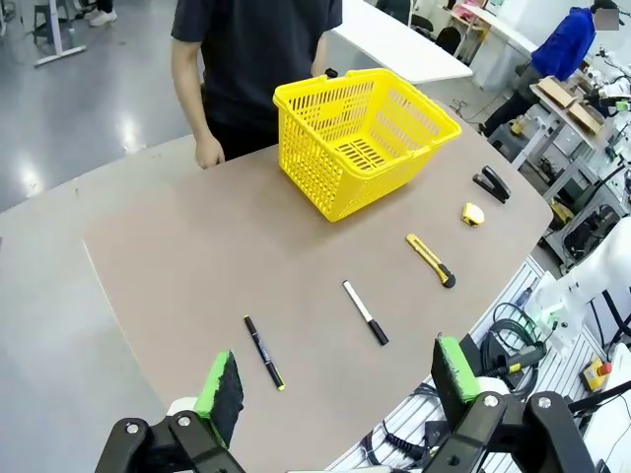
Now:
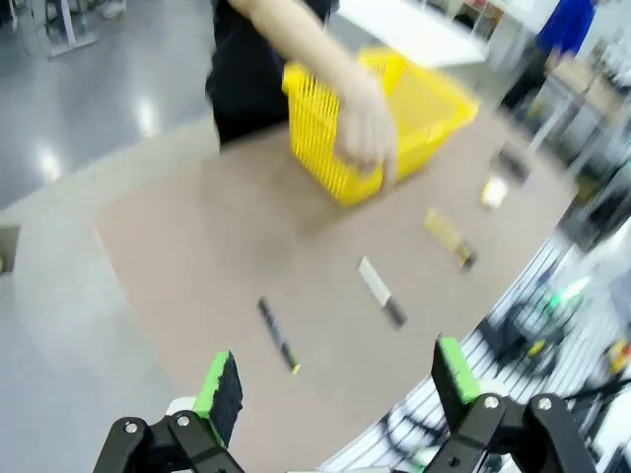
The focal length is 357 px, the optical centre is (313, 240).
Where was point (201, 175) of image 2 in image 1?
[190, 194]
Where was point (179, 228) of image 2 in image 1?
[168, 244]
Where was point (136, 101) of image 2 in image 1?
[120, 117]
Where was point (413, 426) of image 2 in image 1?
[394, 447]
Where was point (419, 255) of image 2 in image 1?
[401, 277]
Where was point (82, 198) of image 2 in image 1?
[63, 213]
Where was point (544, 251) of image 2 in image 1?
[521, 275]
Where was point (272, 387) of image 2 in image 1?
[259, 403]
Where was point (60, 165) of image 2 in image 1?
[43, 178]
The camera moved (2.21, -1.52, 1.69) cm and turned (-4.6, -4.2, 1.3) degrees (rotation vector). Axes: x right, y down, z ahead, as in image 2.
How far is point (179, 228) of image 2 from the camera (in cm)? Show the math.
In image 1: (168, 244)
Lens distortion: too large to triangulate
Depth ≈ 61.0 cm
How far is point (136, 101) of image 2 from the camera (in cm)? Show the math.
In image 1: (120, 117)
Lens distortion: too large to triangulate
Depth ≈ 196.6 cm
